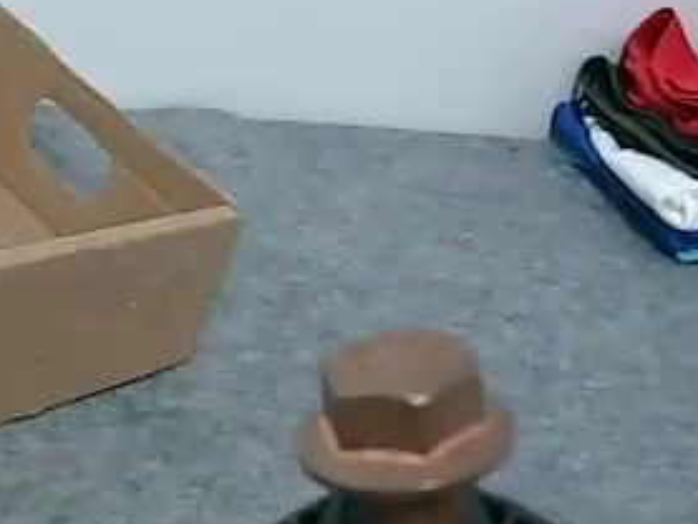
Taking depth into account, the point at 684,112 and the copper bolt at 406,414 are 634 millimeters apart.
Relative to the point at 64,215, the point at 684,112 is further back by 241 millimeters.
The distance from the camera to the point at 653,449 exceeds that to the point at 177,253 by 111 millimeters.
The distance from the camera to the copper bolt at 406,414 is 107 millimeters.
Straight-line distance, the point at 580,308 to the point at 401,74: 184 millimeters.
Measured from the camera, the farther of the point at 401,74 and the point at 11,343 is the point at 401,74.
Between the point at 653,449 and the point at 177,253, the distance is 236 millimeters.
The camera sees the point at 580,308 at a depth of 575 millimeters.
